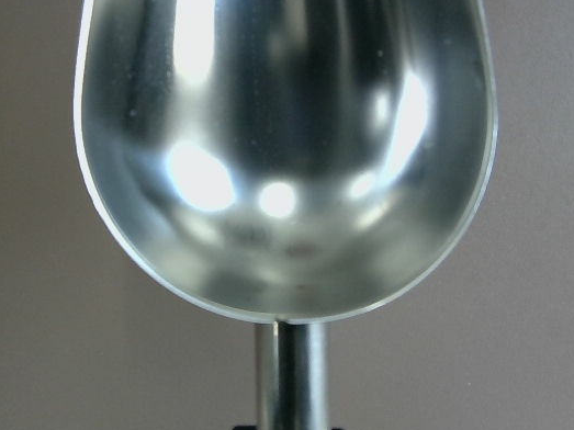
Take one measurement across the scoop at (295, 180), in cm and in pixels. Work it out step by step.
Real size ≈ 12.6 cm
Edges: (86, 180), (485, 180)
Size in pixels = 485 - 86 = 399 px
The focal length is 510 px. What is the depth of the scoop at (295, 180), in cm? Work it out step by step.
Depth = focal length × real size / size in pixels = 510 × 12.6 / 399 = 16.1 cm
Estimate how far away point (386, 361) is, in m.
0.272
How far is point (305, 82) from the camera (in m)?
0.156
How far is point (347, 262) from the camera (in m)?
0.150
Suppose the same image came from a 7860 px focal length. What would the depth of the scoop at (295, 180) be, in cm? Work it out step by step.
Depth = focal length × real size / size in pixels = 7860 × 12.6 / 399 = 248.2 cm
